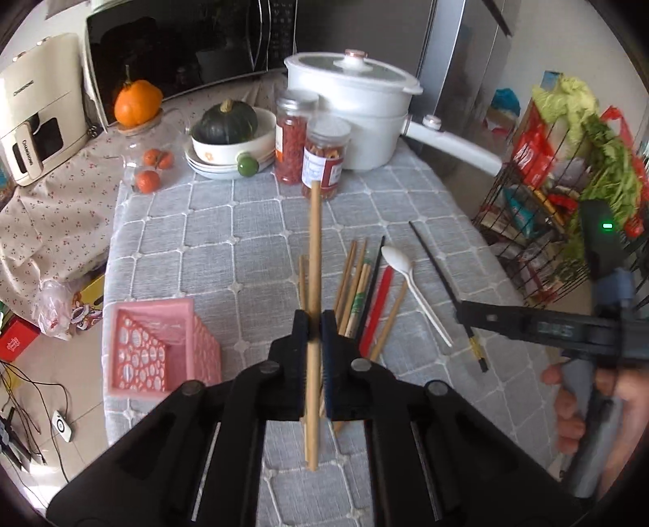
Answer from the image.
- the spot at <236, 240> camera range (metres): 0.313
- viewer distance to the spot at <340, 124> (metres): 0.295
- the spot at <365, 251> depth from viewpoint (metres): 0.323
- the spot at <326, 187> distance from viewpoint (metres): 0.346
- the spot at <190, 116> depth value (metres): 0.438
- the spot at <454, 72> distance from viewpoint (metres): 0.395
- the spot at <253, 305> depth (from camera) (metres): 0.266
